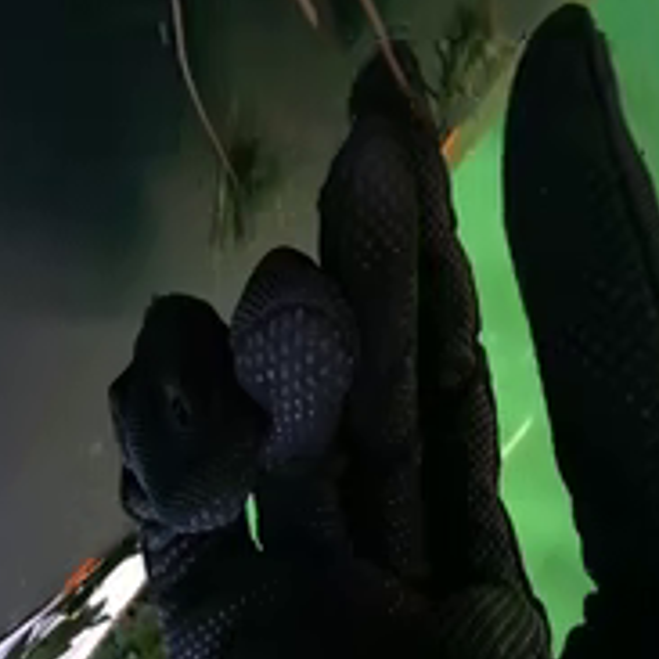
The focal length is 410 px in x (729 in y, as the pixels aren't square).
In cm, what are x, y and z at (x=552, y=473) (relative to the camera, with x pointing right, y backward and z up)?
(65.8, -115.3, -23.9)

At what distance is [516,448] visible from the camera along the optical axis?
46.11 inches

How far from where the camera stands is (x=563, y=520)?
115.9 centimetres

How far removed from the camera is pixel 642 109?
1099mm

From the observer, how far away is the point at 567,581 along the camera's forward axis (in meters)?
1.175

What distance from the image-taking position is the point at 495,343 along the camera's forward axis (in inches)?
45.66

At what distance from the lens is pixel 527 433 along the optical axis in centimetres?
115.9

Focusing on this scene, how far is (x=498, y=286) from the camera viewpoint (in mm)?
1144

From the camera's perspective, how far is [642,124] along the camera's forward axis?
3.611 feet

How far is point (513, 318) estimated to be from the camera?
3.742ft
